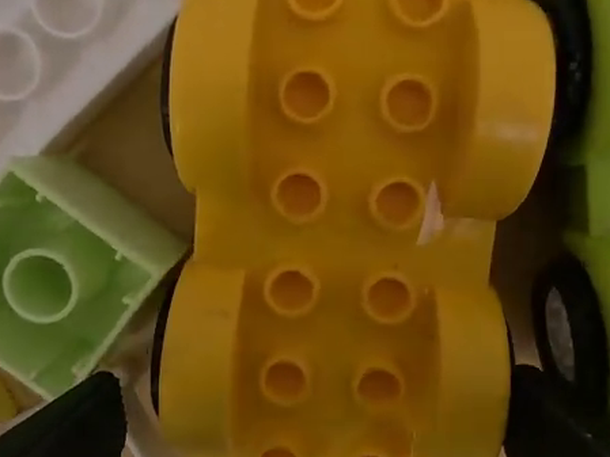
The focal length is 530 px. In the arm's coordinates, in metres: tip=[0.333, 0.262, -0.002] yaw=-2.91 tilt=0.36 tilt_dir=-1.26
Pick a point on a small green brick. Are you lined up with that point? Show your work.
Small green brick: pixel (91, 221)
Going straight down, the gripper lands at: (314, 399)
Gap right in the picture ≈ -0.039 m
Gap up in the picture ≈ 0.032 m
Picture right, in the arm's axes = (cos(yaw), sin(yaw)) = (cos(-2.91), sin(-2.91)) = (-0.973, -0.230)
Picture up, in the arm's axes = (-sin(yaw), cos(yaw)) = (0.230, -0.973)
Move = gap right * picture right + gap up * picture up = -0.039 * (-0.973, -0.230) + 0.032 * (0.230, -0.973) = (0.045, -0.022) m
New position = tip + move = (0.333, 0.262) + (0.045, -0.022) = (0.378, 0.240) m
Length of the move = sqrt(0.045^2 + (-0.022)^2) = 0.050 m
Lined up (within 0.02 m)? 0.050 >= 0.02, so no
